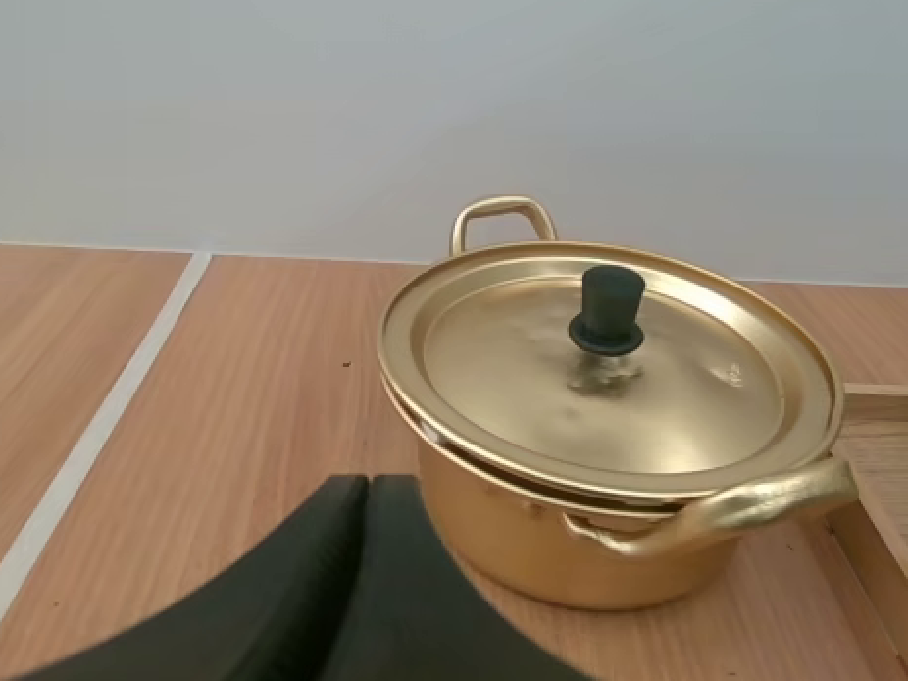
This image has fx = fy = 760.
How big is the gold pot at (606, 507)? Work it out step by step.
Actual span ≈ 15.9 cm
Edges: (376, 338), (819, 513)
Span in the image = √((819 - 376)² + (513 - 338)²) = 476 px
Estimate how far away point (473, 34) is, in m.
0.426
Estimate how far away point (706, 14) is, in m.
0.419
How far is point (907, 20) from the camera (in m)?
0.420
